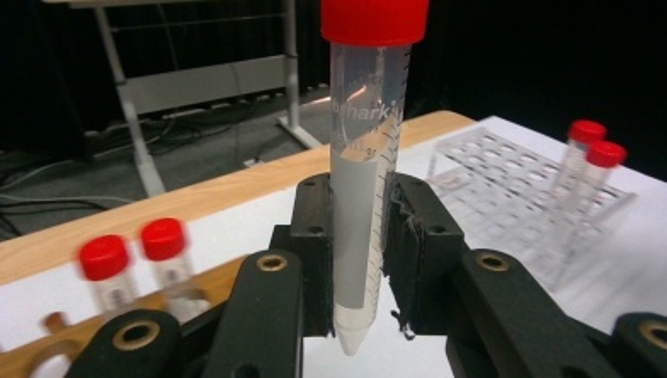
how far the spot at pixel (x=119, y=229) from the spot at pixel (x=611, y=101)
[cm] 108.6cm
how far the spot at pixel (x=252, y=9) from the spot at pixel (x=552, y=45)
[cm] 145.8cm
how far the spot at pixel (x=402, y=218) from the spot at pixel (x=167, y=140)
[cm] 196.0cm
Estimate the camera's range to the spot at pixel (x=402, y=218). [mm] 86mm
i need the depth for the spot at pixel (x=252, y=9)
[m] 1.919m
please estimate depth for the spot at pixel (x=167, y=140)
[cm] 183.5cm
